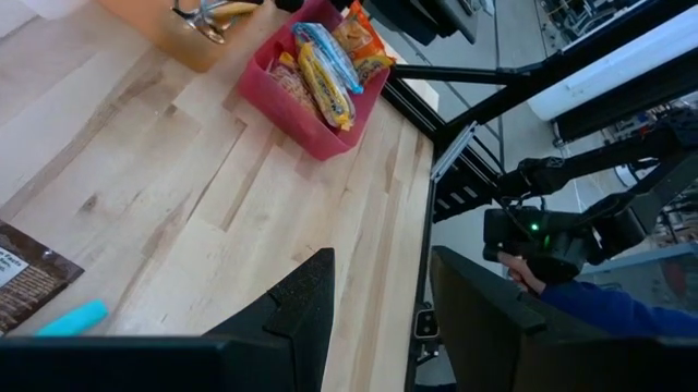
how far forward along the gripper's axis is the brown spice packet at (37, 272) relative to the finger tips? Roughly 6.1 inches ahead of the tips.
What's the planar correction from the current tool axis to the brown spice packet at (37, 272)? Move the gripper 10.7 inches to the left and 4.0 inches down.
